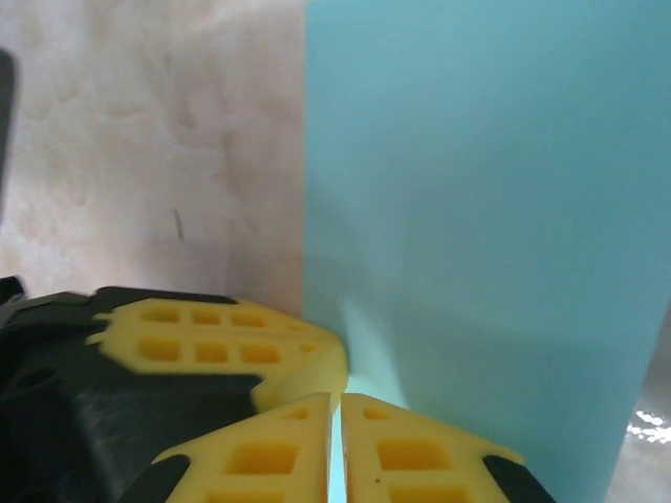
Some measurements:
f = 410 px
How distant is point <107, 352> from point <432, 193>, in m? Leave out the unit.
0.080
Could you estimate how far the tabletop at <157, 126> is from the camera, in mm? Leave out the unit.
141
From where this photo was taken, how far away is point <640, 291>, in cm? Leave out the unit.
7.9
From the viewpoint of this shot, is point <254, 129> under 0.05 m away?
No.
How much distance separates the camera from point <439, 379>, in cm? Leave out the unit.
10.8
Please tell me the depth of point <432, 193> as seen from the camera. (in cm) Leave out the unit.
9.6
